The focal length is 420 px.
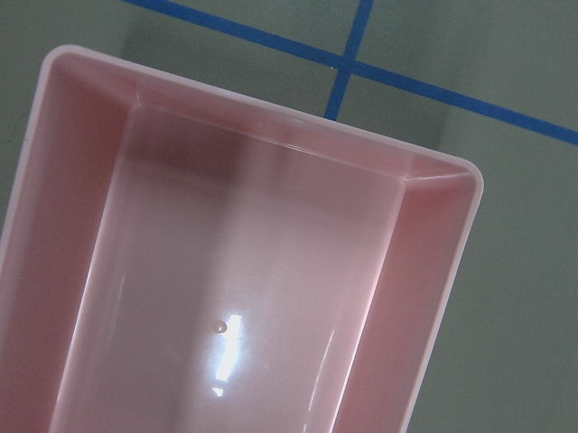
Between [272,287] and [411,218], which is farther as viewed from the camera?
[272,287]

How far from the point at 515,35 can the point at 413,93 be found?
3.53 inches

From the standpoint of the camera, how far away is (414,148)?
22.5 centimetres

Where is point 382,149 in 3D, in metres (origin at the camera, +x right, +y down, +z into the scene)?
(0.054, -0.038, 0.242)

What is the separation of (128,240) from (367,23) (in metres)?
0.249

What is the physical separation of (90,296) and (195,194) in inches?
4.59

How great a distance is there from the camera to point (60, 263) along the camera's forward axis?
286mm

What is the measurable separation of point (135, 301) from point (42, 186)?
12.6 cm

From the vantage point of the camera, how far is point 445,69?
0.322m

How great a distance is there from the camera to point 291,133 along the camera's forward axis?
0.273 m

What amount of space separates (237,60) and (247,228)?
129 millimetres

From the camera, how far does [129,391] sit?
1.107ft

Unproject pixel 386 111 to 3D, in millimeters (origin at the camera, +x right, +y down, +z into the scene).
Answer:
(75, -81, 324)

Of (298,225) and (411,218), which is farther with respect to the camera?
(298,225)

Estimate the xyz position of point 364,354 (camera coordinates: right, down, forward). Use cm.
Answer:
(5.8, 10.9, 32.4)

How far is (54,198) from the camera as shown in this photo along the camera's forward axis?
25.5 centimetres

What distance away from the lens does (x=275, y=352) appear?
336 millimetres

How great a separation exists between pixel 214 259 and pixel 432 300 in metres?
0.167

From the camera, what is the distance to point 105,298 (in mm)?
331

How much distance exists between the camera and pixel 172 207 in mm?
325

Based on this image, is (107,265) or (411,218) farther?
(107,265)
